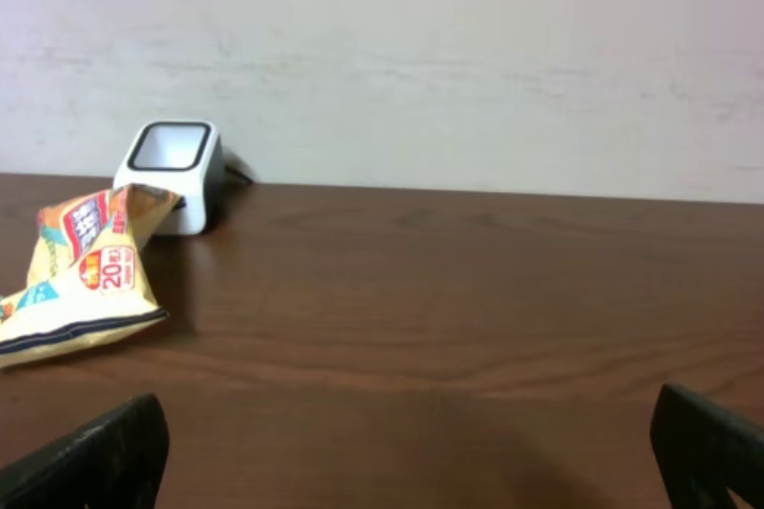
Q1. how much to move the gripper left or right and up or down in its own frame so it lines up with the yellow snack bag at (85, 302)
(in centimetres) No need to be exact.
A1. Left by 21 centimetres and down by 8 centimetres.

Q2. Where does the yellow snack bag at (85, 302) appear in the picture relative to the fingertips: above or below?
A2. Above.

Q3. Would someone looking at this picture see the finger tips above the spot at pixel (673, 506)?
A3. Yes.

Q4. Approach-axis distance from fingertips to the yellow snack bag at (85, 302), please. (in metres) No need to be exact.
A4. Roughly 0.19 metres.

